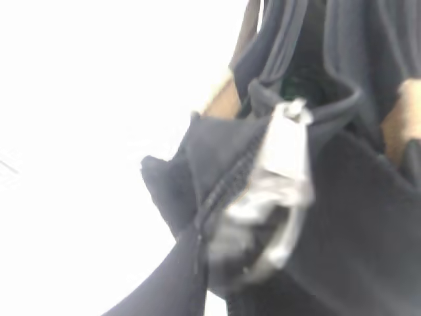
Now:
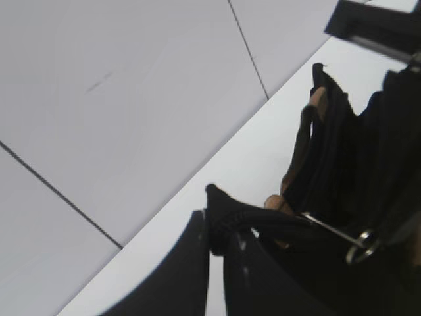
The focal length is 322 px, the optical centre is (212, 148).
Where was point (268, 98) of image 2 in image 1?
out of view
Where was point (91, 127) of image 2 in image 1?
out of view
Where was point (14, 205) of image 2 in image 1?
out of view
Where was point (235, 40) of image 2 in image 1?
out of view
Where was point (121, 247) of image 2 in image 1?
out of view
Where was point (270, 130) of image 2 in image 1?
out of view
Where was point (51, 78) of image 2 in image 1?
out of view
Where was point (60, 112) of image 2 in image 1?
out of view
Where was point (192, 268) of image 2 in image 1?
on the gripper
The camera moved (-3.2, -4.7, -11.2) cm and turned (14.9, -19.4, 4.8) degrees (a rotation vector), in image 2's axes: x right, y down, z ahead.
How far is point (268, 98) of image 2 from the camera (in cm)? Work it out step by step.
In image 1: out of view, so can't triangulate
Depth ≈ 64.5 cm
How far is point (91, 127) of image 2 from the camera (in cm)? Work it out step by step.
In image 1: out of view, so can't triangulate
Depth ≈ 44.6 cm
